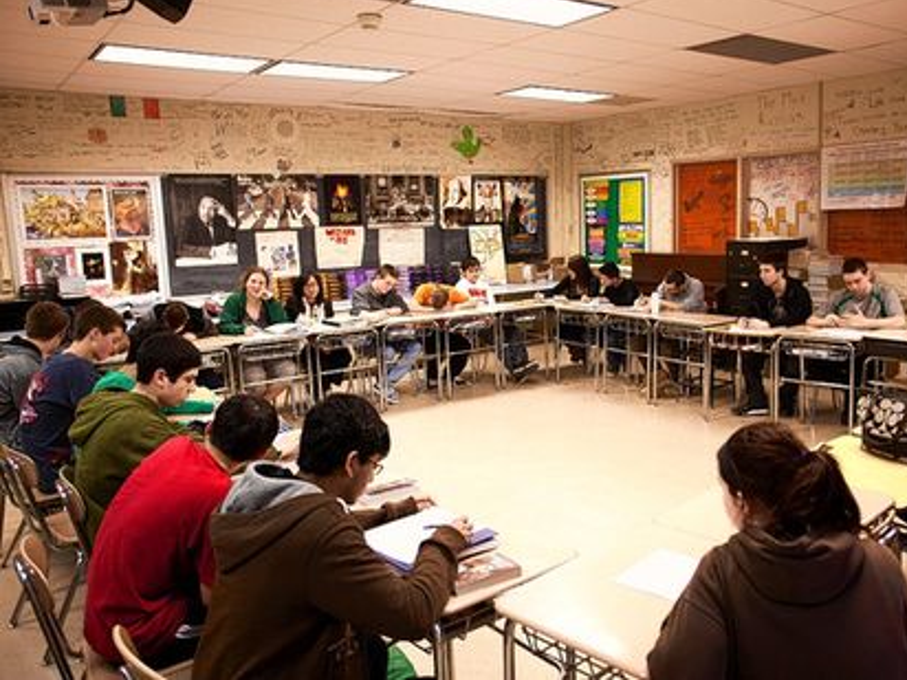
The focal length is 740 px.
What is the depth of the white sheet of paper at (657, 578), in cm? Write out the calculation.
Edges: (617, 580), (699, 559)
True size ≈ 21.4 cm
Size in the image = sqrt((699 - 617)^2 + (580 - 559)^2) = 85 px
Depth = focal length * true size / size in the image = 740 * 21.4 / 85 = 186.3 cm
